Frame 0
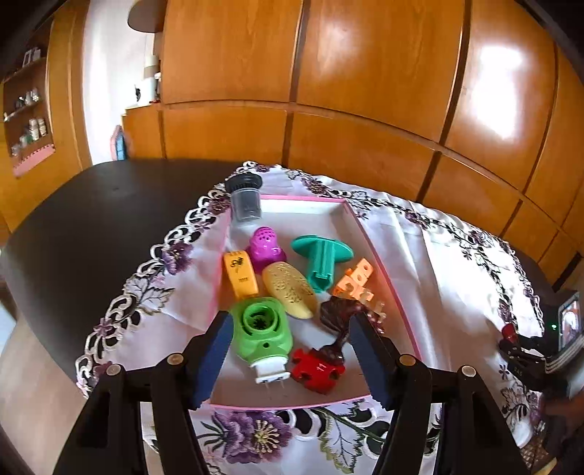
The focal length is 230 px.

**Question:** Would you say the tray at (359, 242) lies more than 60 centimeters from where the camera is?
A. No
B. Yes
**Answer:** A

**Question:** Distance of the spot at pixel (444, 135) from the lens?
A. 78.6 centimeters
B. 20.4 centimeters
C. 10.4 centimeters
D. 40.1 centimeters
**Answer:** D

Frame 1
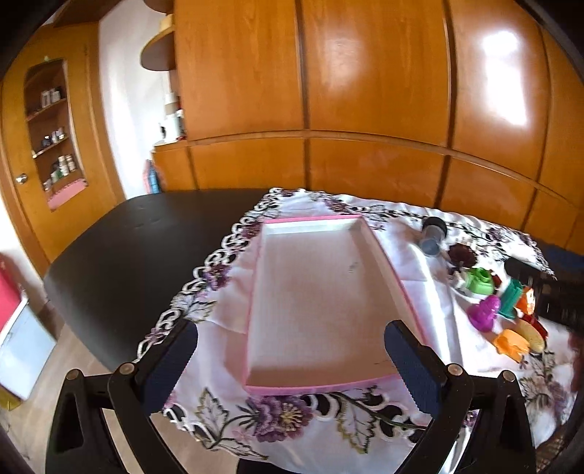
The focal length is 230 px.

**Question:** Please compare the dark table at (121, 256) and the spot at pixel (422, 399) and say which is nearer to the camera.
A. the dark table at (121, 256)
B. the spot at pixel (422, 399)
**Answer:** B

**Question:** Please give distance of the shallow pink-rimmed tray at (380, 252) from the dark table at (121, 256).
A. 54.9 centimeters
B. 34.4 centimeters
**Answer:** A

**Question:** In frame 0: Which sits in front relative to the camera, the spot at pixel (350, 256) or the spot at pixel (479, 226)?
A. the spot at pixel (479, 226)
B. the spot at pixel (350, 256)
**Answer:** B

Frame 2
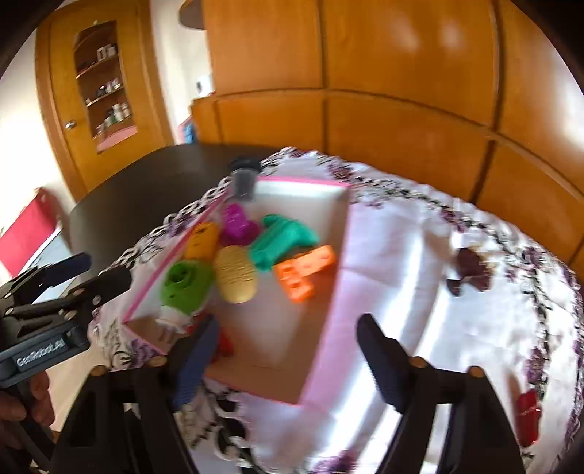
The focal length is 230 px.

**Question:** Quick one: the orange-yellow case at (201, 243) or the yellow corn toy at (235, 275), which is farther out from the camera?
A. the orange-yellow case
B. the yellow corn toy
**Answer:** A

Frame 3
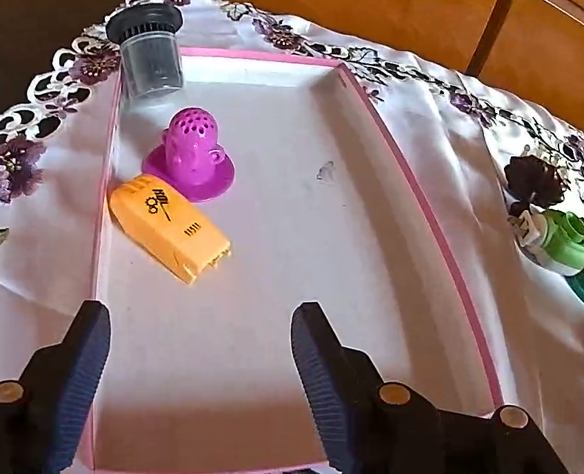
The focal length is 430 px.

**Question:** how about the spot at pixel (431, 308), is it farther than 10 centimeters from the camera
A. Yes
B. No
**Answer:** A

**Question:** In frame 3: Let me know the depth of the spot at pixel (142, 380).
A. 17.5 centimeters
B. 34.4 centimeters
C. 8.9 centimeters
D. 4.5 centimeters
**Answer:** A

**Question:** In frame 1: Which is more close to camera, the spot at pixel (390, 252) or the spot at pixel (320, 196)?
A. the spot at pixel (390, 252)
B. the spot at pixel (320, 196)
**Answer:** A

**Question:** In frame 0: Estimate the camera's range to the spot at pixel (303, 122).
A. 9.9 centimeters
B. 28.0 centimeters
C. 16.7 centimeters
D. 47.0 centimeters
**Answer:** D

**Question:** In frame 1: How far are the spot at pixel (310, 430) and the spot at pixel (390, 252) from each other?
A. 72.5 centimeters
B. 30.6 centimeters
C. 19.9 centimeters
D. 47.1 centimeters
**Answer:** B

